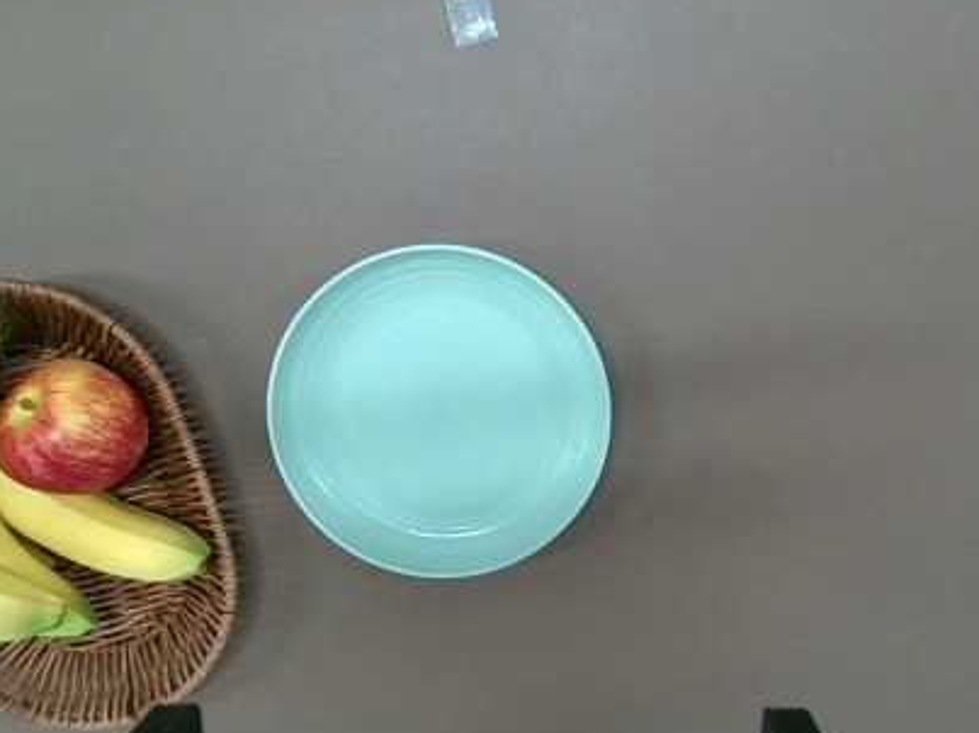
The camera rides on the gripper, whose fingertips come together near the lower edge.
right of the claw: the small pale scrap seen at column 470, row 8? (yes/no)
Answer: no
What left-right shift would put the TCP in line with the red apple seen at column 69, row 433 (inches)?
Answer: 9.4 in left
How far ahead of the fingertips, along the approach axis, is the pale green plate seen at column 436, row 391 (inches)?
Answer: around 15.7 in
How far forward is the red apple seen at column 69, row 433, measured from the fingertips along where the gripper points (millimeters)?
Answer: around 325 mm
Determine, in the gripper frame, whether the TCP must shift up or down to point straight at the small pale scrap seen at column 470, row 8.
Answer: up
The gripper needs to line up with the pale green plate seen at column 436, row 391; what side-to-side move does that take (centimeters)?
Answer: 5.5 cm left
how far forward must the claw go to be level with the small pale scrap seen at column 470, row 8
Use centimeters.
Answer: around 37.8 cm
